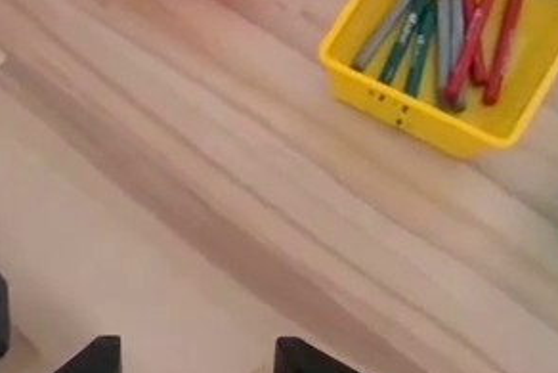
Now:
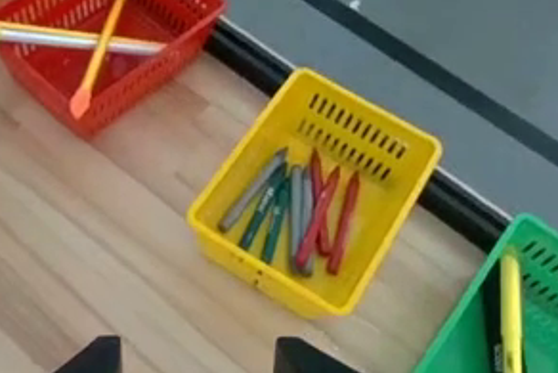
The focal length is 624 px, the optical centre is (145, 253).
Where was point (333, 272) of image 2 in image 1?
[491, 102]
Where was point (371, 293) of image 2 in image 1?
[540, 121]
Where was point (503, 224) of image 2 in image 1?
out of view
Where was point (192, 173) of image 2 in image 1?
[319, 9]
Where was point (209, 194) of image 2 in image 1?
[341, 27]
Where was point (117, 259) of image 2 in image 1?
[243, 113]
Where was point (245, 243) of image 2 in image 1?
[385, 80]
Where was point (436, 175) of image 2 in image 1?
out of view
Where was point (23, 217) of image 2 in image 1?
[141, 79]
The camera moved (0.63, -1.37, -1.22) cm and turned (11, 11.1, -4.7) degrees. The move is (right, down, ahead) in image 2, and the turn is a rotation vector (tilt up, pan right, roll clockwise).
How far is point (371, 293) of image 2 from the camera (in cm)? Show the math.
In image 1: (540, 121)
Lens distortion: small
With the camera's turn undone = (540, 121) rotated by (-11, -11.1, 4.7) degrees = (386, 274)
Disparity in y = 274 - 293 = -19 px
Pixels from centre = 274 - 253 = 21 px
Depth = (focal length * move down - pixels from centre * move ahead) / disparity = (624 * (-1.37) - 21 * (-1.22)) / (-19) = (-854.88 - (-25.62)) / (-19) = -829.26 / (-19) = 43.6 cm
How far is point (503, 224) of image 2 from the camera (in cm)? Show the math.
In image 1: out of view, so can't triangulate
Depth by eye: about 43.7 cm
